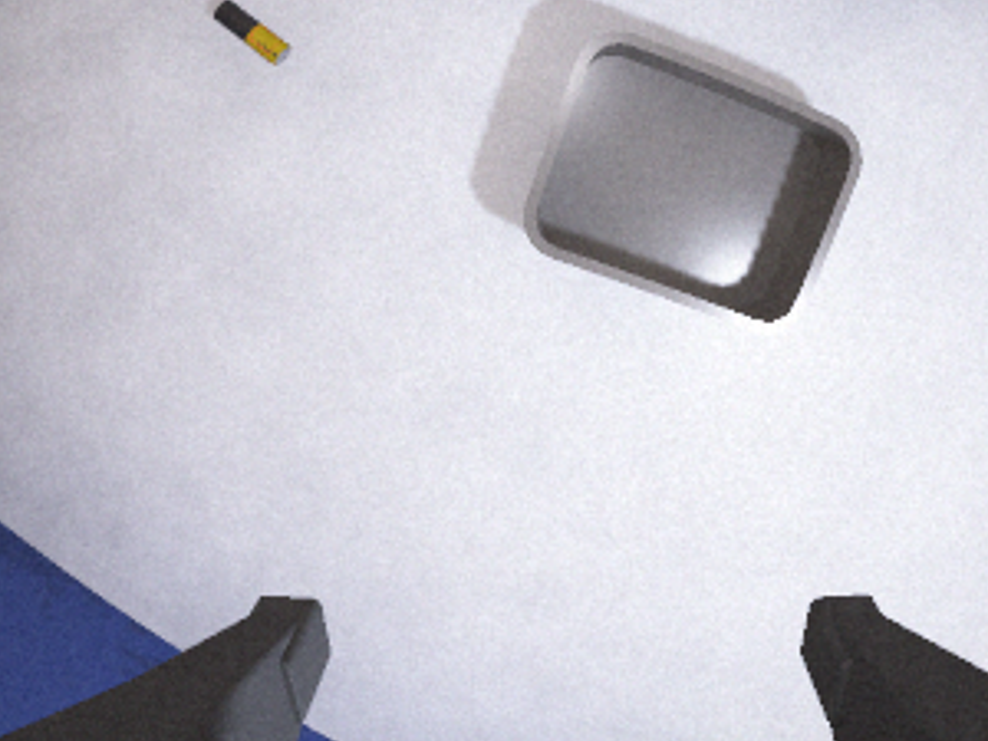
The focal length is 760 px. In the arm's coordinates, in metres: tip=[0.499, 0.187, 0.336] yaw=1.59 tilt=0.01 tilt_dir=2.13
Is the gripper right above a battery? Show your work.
Battery: pixel (251, 31)
Spot straight below the gripper: (557, 262)
Error right in the picture ≈ -0.166 m
Error up in the picture ≈ 0.141 m
Picture right, in the arm's axes = (cos(yaw), sin(yaw)) = (cos(1.59), sin(1.59)) = (-0.019, 1.000)
Picture up, in the arm's axes = (-sin(yaw), cos(yaw)) = (-1.000, -0.019)
Move = error right * picture right + error up * picture up = -0.166 * (-0.019, 1.000) + 0.141 * (-1.000, -0.019) = (-0.138, -0.169) m
Goal = tip + move = (0.499, 0.187) + (-0.138, -0.169) = (0.361, 0.018) m
Distance to move = sqrt((-0.138)^2 + (-0.169)^2) = 0.218 m
Lined up (within 0.02 m)? 0.218 >= 0.02, so no
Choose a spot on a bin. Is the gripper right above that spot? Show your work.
Bin: pixel (689, 182)
Spot straight below the gripper: (557, 262)
Error right in the picture ≈ 0.073 m
Error up in the picture ≈ 0.047 m
Picture right, in the arm's axes = (cos(yaw), sin(yaw)) = (cos(1.59), sin(1.59)) = (-0.019, 1.000)
Picture up, in the arm's axes = (-sin(yaw), cos(yaw)) = (-1.000, -0.019)
Move = error right * picture right + error up * picture up = 0.073 * (-0.019, 1.000) + 0.047 * (-1.000, -0.019) = (-0.048, 0.072) m
Goal = tip + move = (0.499, 0.187) + (-0.048, 0.072) = (0.451, 0.259) m
Distance to move = sqrt((-0.048)^2 + 0.072^2) = 0.087 m
Lined up (within 0.02 m)? 0.087 >= 0.02, so no
